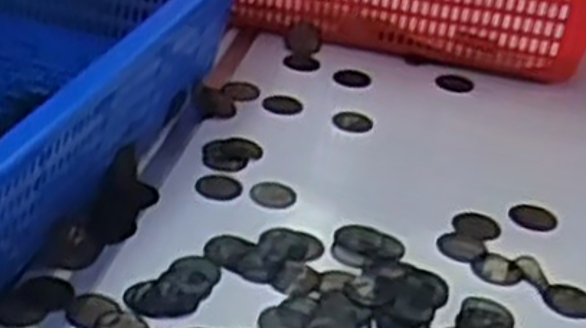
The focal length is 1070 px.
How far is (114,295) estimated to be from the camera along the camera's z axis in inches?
21.62

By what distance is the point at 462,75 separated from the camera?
79.9cm

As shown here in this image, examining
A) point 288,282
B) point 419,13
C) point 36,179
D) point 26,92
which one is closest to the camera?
point 36,179

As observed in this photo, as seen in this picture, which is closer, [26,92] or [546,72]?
[26,92]

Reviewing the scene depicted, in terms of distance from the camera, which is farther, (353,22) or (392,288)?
(353,22)

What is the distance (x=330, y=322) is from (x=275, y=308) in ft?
0.092

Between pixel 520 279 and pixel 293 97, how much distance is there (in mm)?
219

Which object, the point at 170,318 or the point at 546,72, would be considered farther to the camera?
the point at 546,72

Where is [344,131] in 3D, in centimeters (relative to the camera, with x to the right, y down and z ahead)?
(3.4, -2.2, 71.5)

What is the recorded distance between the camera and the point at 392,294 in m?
0.567

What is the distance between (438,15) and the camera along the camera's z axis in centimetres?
77.8

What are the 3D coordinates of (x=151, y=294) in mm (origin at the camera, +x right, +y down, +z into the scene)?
(-71, 66, 536)

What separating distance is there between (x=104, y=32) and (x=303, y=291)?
283mm

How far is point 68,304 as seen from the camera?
52.7 cm

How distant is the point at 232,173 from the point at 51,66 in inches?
6.53

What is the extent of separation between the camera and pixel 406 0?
77.5 centimetres

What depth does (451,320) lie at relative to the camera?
0.558 meters

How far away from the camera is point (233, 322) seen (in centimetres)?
53.3

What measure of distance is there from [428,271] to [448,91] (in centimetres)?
22.1

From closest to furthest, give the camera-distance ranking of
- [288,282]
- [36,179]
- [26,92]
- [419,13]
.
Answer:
1. [36,179]
2. [288,282]
3. [26,92]
4. [419,13]

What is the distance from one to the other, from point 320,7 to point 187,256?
0.288 metres

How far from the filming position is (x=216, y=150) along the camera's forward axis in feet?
2.177

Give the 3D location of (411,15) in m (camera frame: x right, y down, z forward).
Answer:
(0.085, -0.108, 0.782)
